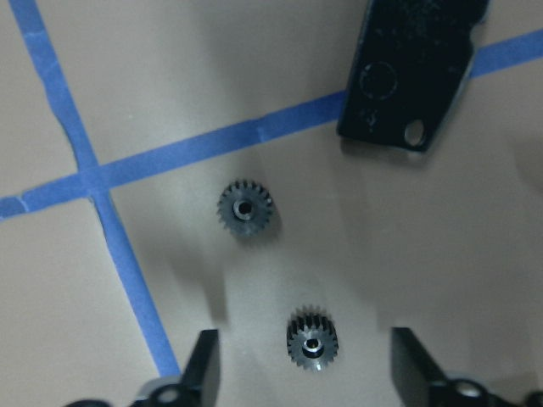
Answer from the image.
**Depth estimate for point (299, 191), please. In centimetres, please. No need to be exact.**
16 cm

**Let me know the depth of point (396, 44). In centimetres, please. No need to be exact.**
14 cm

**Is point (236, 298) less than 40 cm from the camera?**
yep

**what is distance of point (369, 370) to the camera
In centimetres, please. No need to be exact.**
18 cm

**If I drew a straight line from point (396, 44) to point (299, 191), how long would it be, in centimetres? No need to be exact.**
6 cm

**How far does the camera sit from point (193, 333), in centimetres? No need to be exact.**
17 cm

